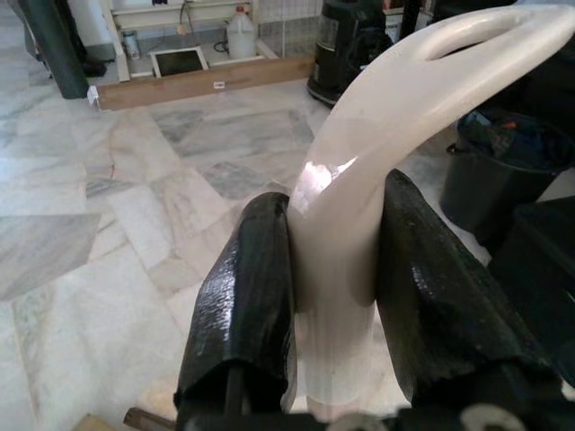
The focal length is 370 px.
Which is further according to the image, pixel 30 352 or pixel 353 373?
pixel 30 352

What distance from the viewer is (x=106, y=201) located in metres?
1.168

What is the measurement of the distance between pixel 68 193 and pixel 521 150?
135.5 cm

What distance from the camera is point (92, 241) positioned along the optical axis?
3.428 feet

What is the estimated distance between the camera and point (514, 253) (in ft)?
2.825

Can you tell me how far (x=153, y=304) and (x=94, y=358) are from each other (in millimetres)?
166

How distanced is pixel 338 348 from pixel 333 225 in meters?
0.042

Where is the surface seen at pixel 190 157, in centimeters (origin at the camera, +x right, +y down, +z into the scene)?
(-36.2, -19.4, 133.9)

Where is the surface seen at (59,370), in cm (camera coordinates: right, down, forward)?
(-50.2, 35.4, 79.3)

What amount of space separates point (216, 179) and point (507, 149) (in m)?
0.874

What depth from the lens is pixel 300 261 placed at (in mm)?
74

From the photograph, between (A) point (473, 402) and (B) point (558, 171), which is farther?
(B) point (558, 171)

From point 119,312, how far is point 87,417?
241 mm

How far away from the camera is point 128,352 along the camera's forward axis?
81.9cm

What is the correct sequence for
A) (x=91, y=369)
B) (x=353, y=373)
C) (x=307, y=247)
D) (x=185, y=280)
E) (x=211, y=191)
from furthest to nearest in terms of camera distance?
(x=211, y=191) > (x=185, y=280) > (x=91, y=369) > (x=353, y=373) > (x=307, y=247)

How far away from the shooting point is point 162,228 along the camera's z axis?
3.552 feet

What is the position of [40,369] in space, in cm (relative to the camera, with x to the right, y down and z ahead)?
(-54.4, 35.2, 79.4)

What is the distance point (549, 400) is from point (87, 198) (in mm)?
1309

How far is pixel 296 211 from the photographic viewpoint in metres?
0.072

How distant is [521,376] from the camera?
0.081m

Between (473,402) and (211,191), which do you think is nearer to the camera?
(473,402)

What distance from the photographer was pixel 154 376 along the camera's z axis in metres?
0.783

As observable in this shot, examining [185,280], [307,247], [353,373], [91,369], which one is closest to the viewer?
[307,247]
